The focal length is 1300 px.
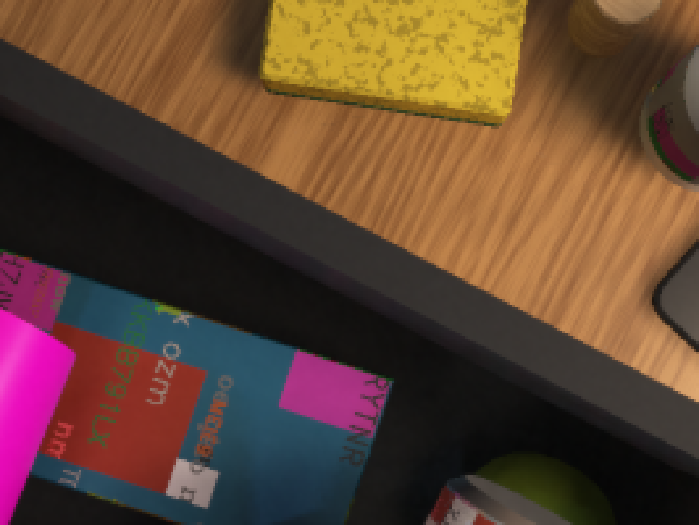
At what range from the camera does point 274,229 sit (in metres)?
0.361

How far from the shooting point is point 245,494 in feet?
1.494

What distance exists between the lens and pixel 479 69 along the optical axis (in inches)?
19.92

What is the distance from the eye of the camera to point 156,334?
0.460m

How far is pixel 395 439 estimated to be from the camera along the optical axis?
523 mm

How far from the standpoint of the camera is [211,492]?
45.6 cm

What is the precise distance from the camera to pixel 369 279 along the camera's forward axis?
1.181 ft

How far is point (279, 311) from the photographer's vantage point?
0.527m

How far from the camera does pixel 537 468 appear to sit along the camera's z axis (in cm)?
47.4
